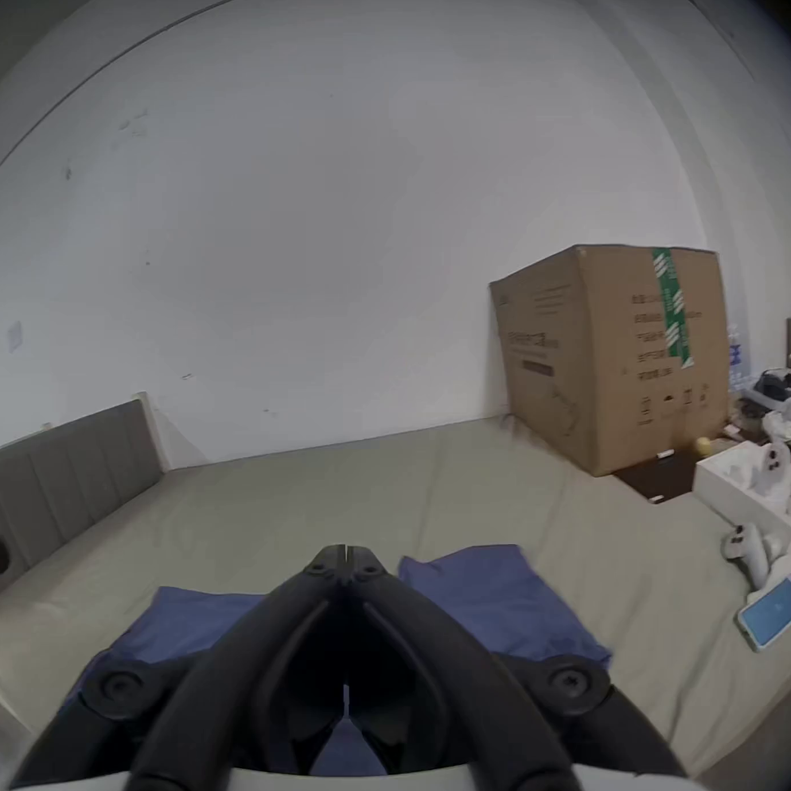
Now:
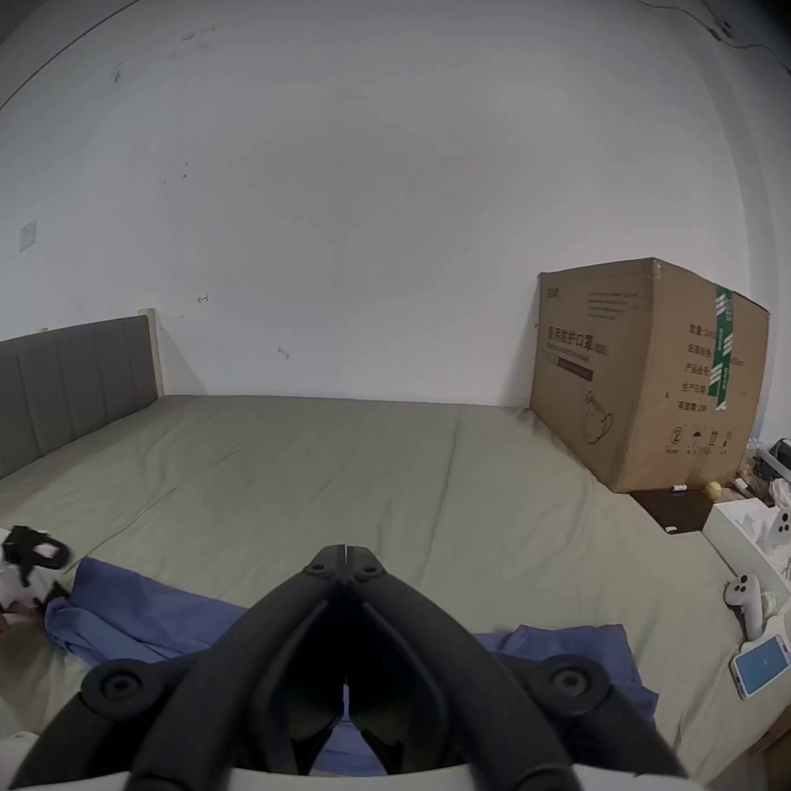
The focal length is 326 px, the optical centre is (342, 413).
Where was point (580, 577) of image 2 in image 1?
[559, 565]
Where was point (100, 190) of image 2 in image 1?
[74, 287]
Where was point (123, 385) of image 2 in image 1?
[129, 467]
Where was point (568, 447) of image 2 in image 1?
[549, 442]
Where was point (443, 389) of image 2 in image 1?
[424, 415]
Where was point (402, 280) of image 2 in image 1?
[363, 323]
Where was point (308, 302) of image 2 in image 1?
[283, 361]
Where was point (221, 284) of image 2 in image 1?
[201, 359]
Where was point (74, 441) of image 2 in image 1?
[93, 524]
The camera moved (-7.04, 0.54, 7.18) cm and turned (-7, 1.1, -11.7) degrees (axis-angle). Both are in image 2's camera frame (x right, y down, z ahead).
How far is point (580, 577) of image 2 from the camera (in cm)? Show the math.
Match in image 1: (559, 565)
Lens distortion: too large to triangulate
Depth by eye ≈ 34.5 cm
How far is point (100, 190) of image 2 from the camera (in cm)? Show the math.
Match in image 1: (74, 287)
Lens distortion: too large to triangulate
Depth by eye ≈ 104.4 cm
